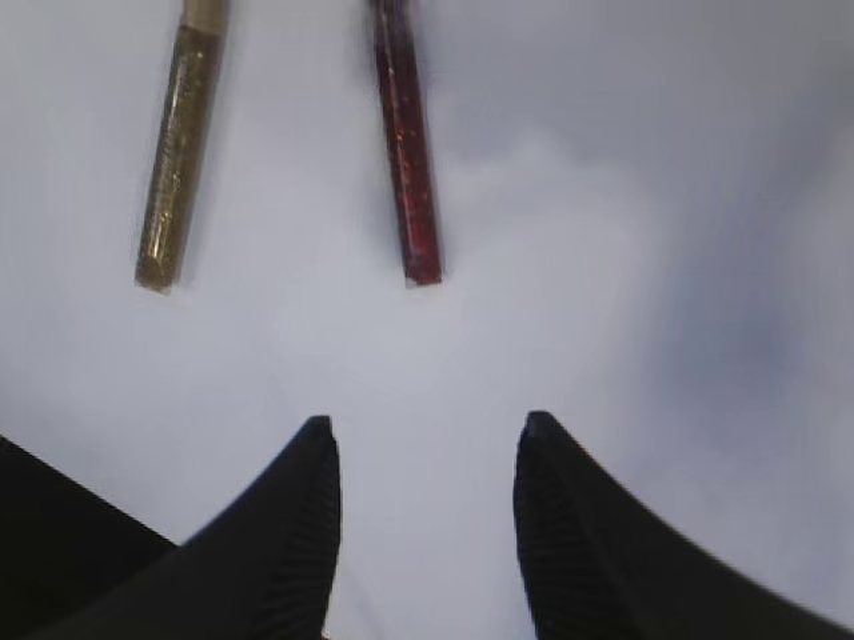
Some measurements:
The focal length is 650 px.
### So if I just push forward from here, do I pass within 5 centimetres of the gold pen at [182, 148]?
no

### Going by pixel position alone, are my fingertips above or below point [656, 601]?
above

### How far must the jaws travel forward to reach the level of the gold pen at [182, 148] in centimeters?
14.1 centimetres

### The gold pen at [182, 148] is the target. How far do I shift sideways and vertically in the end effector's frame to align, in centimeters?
left by 8.4 centimetres / up by 2.3 centimetres

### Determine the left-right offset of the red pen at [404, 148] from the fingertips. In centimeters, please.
left by 0.4 centimetres

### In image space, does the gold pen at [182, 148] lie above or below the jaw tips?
above

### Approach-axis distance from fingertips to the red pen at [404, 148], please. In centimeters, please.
13.1 centimetres

